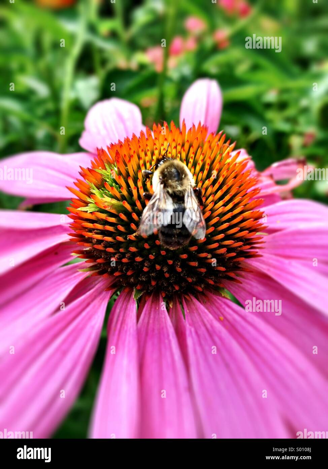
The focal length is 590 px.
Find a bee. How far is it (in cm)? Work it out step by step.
Position in the image: (172, 204)
Edges: (168, 146), (177, 248)
Span in pixels = √((177 − 168)² + (248 − 146)²) = 102 px
Physical span ≈ 1.6 cm
Distance = focal length × physical span / span in pixels = 590 × 1.6 / 102 = 9.3 cm
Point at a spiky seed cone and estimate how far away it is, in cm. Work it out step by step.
Position in the image: (127, 204)
Edges: (72, 218), (258, 210)
Span in pixels = √((258 − 72)² + (218 − 210)²) = 186 px
Physical span ≈ 3.1 cm
Distance = focal length × physical span / span in pixels = 590 × 3.1 / 186 = 9.8 cm
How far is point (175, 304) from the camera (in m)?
0.099
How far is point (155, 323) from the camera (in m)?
0.096
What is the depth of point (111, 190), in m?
0.098
